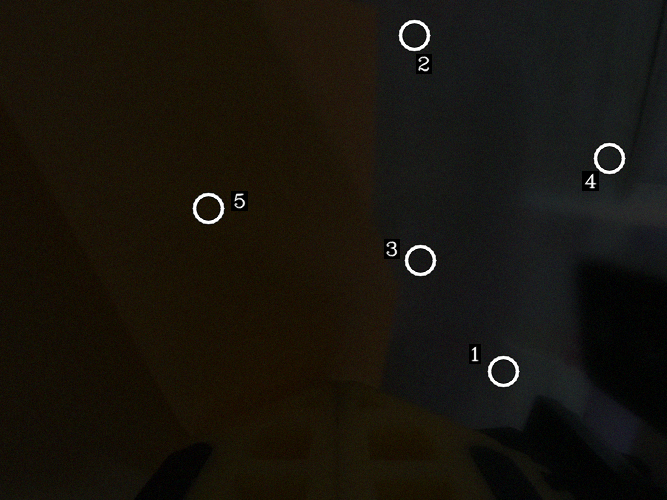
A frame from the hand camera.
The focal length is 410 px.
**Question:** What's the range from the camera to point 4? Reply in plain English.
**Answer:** About 29.6 centimetres.

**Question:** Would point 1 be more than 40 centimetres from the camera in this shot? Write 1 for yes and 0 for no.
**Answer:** 0

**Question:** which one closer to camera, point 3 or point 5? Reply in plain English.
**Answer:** Point 5 is nearer.

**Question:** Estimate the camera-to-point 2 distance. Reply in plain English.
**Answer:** 9.9 centimetres.

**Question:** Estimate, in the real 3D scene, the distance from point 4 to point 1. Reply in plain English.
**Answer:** Close to 18.7 centimetres.

